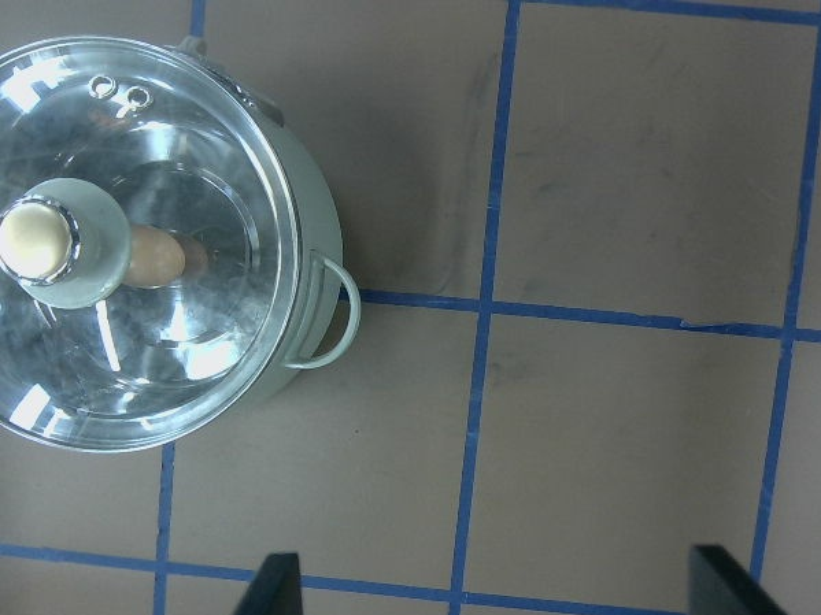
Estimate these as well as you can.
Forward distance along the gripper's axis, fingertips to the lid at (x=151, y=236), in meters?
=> ~0.262 m
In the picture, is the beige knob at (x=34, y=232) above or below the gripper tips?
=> Above
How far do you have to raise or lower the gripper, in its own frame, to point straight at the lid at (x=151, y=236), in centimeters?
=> Up: 9.5 cm
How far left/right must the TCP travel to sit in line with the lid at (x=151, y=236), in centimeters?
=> Left: 20.2 cm
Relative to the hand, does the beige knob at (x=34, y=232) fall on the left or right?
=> Left
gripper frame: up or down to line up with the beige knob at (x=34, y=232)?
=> Up
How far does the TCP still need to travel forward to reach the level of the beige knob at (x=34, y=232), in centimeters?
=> ~15.4 cm
